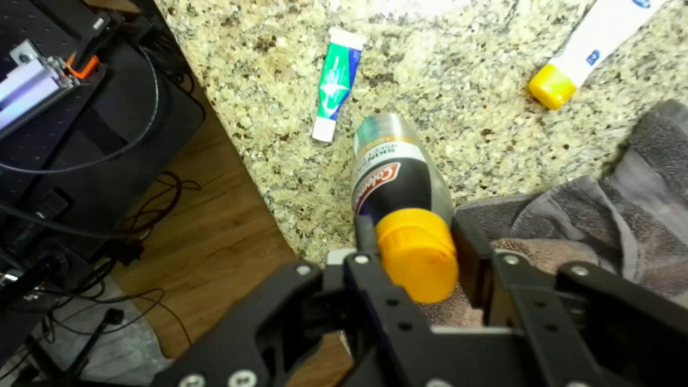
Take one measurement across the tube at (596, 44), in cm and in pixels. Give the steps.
True size ≈ 4.2 cm
Opposite edges: (577, 25), (607, 55)
Apparent size = √((607 - 577)² + (55 - 25)²) = 42 px
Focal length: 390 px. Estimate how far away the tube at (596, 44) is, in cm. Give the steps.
Distance = focal length · true size / apparent size = 390 · 4.2 / 42 = 39.0 cm
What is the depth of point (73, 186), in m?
0.632
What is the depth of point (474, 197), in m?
0.481
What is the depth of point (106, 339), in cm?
169.1
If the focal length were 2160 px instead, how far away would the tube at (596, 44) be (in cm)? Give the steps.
Distance = focal length · true size / apparent size = 2160 · 4.2 / 42 = 216.0 cm
